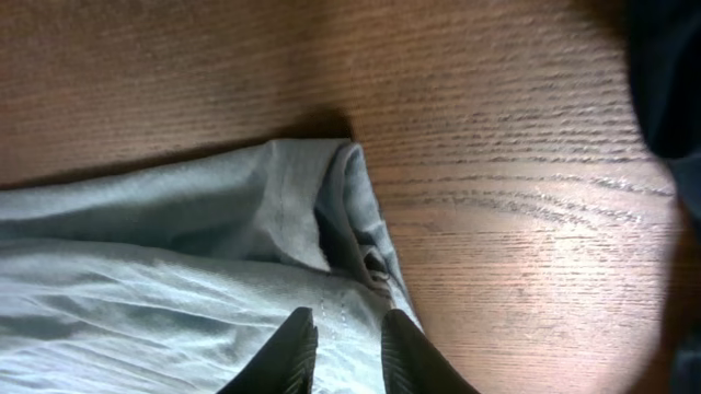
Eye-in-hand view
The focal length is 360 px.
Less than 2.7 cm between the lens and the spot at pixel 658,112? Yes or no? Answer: No.
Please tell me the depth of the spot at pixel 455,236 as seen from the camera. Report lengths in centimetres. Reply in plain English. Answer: The spot at pixel 455,236 has a depth from the camera of 12.9 cm.
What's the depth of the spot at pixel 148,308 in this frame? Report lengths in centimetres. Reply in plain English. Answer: The spot at pixel 148,308 appears at a camera distance of 17.8 cm.
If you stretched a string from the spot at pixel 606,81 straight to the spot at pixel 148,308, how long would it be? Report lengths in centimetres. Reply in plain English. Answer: The distance separating the spot at pixel 606,81 and the spot at pixel 148,308 is roughly 20.8 cm.
